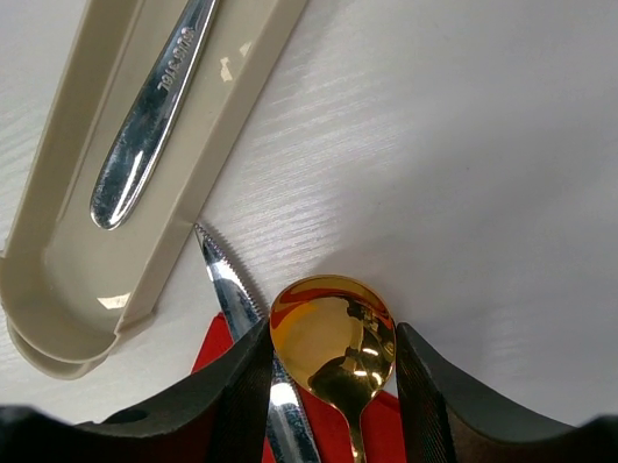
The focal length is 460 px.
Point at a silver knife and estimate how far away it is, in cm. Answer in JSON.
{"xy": [136, 150], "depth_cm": 14.5}
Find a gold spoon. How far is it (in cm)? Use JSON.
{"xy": [331, 325], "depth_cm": 13.1}
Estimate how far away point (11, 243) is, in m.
0.150
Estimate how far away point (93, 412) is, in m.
0.184
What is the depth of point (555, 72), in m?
0.121
